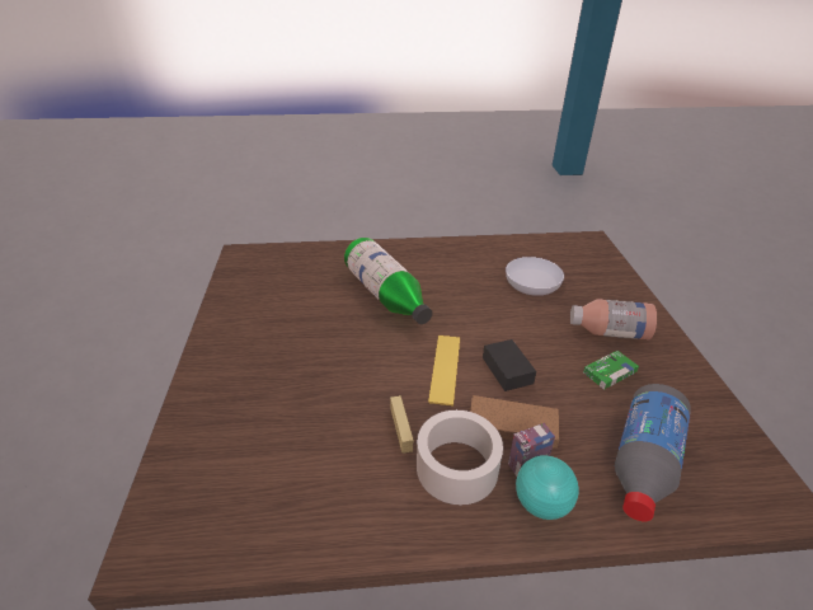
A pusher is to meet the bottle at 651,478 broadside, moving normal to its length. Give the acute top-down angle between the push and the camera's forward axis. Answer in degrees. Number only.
61
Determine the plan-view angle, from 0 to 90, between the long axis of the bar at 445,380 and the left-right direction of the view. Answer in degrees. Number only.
81
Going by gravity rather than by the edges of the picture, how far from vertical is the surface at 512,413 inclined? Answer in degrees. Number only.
90
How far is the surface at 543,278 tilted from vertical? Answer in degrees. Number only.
89
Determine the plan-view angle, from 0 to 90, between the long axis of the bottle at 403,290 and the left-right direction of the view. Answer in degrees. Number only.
58
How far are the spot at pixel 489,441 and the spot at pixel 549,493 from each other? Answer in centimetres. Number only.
9.6
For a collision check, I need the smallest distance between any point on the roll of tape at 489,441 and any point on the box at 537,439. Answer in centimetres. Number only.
1.4
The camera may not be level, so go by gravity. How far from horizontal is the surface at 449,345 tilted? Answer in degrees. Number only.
0
